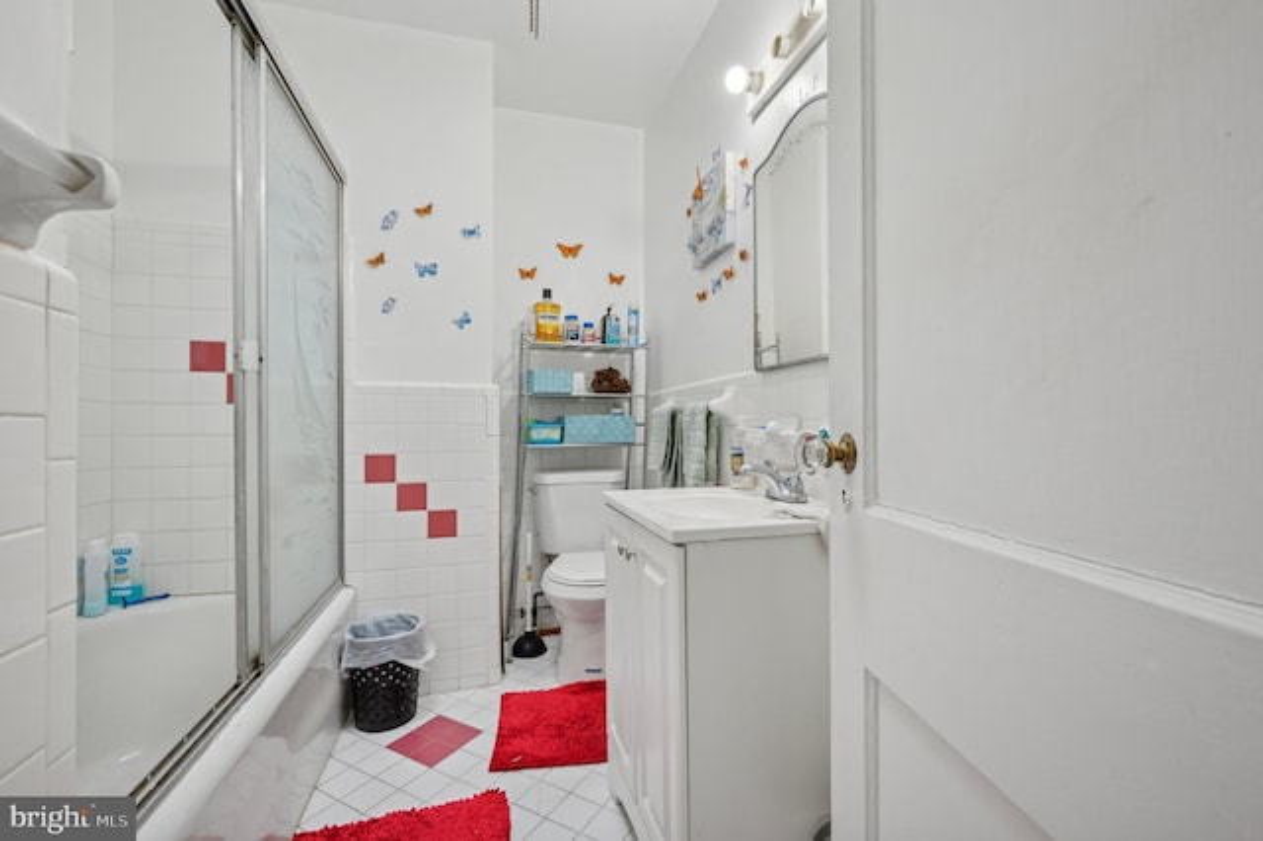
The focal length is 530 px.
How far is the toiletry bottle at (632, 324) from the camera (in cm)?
250.2
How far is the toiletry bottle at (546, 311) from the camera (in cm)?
239.6
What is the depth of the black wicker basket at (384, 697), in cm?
173.2
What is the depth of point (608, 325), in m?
2.46
